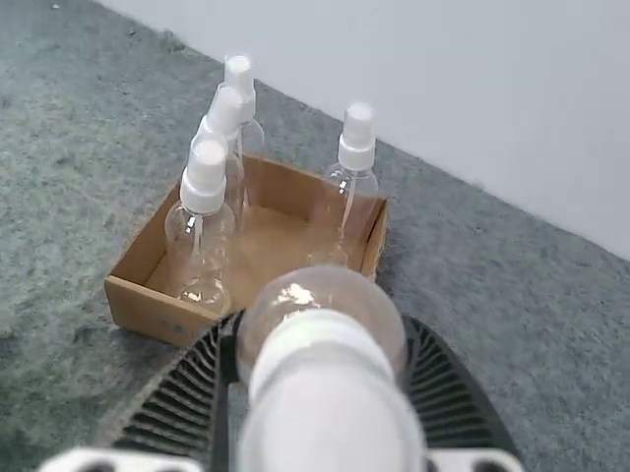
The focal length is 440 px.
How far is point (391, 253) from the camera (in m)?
0.398
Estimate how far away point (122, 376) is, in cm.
28.0
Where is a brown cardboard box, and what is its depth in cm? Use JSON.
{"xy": [272, 243], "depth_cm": 37.6}
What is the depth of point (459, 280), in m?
0.394
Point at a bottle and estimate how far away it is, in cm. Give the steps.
Position in the image: (200, 223)
Opposite edges: (164, 224), (234, 224)
Apparent span = 234 − 164 = 70 px
Physical span ≈ 4.0 cm
Depth = focal length × physical span / apparent span = 440 × 4.0 / 70 = 25.1 cm
